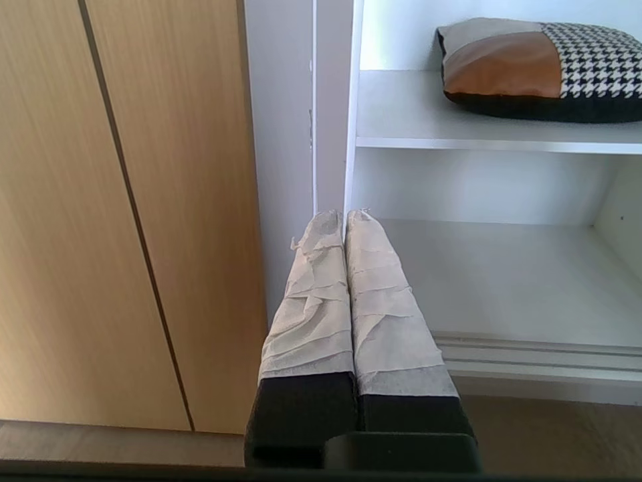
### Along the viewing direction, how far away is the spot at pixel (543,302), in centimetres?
Around 110.9 cm

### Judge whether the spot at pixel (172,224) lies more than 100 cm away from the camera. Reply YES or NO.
NO

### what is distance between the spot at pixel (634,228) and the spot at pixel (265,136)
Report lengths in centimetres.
Around 101.3 cm

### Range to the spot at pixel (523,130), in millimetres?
Around 806 mm

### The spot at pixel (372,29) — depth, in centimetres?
Around 109.7 cm

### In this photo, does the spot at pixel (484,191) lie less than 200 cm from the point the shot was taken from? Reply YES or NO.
YES

